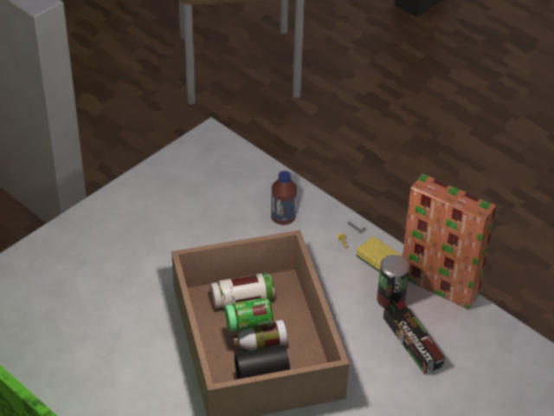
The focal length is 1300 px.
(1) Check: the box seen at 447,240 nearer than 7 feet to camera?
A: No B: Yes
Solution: A: No
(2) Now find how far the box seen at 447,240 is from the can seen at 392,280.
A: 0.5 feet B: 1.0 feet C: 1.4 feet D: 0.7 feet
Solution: A: 0.5 feet
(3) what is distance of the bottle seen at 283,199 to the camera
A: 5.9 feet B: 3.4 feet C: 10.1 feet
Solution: C: 10.1 feet
